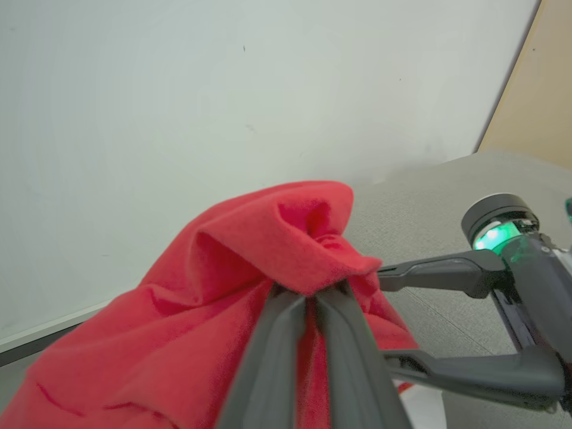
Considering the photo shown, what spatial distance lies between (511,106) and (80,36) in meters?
1.648

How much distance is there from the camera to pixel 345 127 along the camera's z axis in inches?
35.27

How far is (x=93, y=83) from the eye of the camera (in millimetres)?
492

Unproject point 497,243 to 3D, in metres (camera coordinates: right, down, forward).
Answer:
(0.133, 0.018, 0.172)

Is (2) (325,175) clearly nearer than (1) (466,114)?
Yes

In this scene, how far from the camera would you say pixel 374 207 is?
608 mm

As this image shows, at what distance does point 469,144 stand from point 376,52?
1024 mm

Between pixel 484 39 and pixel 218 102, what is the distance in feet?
3.793

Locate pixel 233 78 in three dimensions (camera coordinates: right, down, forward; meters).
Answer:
(-0.109, -0.284, 0.627)

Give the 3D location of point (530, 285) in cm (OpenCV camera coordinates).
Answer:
(11.5, 3.3, 12.6)

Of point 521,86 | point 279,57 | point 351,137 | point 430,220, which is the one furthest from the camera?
point 521,86

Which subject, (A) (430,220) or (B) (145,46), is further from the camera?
(A) (430,220)

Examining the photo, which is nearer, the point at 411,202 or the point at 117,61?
the point at 117,61

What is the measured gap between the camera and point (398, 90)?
96.3 centimetres

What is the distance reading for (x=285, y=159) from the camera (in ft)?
2.668

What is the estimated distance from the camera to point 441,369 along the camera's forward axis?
0.110 metres

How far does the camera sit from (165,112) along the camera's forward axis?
58.0 cm

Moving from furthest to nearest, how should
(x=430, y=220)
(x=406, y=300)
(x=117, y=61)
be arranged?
(x=430, y=220) → (x=117, y=61) → (x=406, y=300)

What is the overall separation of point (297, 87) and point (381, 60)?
0.313 meters

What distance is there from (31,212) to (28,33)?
0.284 m

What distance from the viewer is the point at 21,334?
0.597 meters

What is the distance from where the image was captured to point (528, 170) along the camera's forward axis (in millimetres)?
808

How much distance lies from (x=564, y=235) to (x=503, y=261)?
21.76 inches
